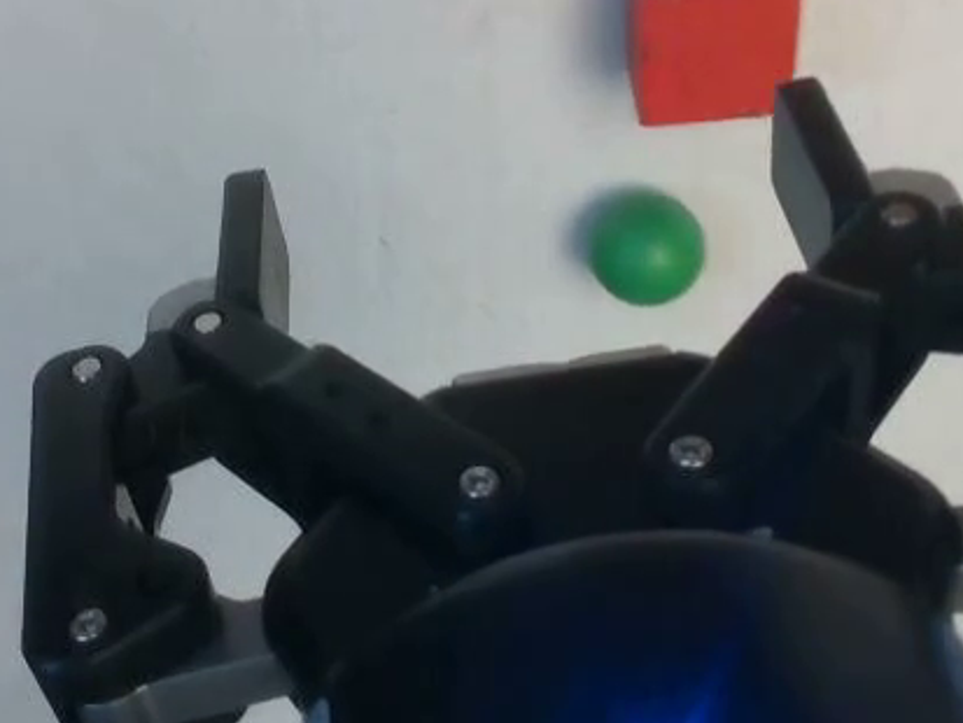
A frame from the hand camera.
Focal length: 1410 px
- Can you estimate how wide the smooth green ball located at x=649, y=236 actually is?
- Around 4 centimetres.
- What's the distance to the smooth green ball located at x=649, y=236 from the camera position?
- Around 53 centimetres.
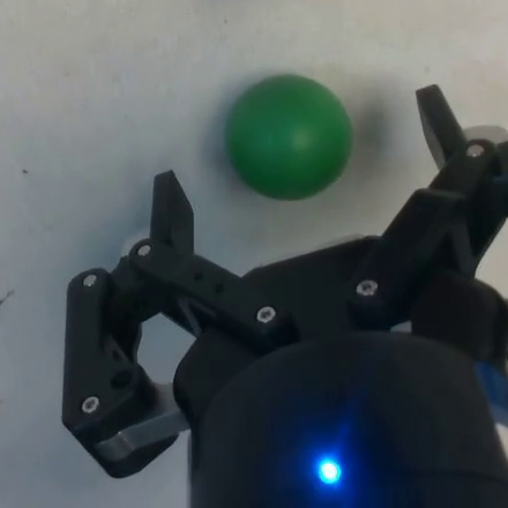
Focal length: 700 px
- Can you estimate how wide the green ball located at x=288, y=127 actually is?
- Around 4 centimetres.
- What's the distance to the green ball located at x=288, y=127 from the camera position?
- Around 23 centimetres.
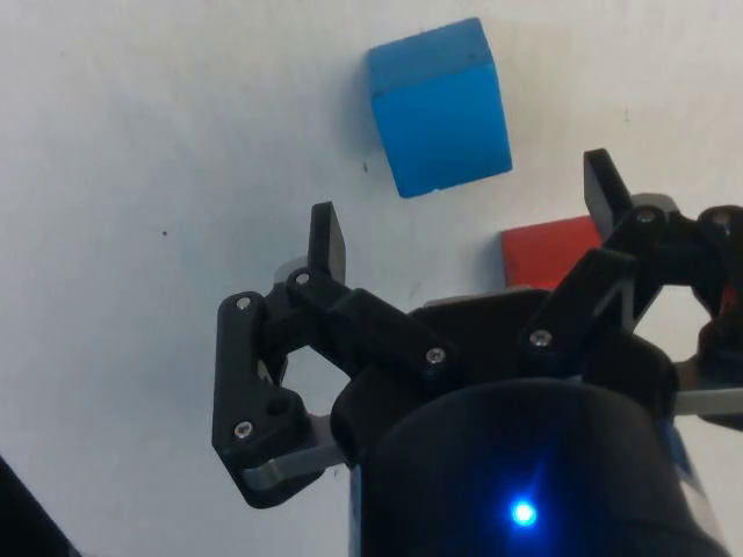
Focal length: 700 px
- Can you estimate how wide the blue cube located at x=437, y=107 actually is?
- Around 5 centimetres.
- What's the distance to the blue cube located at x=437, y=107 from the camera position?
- Around 28 centimetres.
